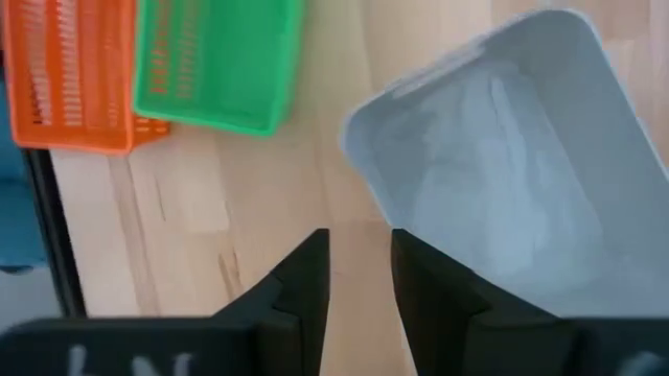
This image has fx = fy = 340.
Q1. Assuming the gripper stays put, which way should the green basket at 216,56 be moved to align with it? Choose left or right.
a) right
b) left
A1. a

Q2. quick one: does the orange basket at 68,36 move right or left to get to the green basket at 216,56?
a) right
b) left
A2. a

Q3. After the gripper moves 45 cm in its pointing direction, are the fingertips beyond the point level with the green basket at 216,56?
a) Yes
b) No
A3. a

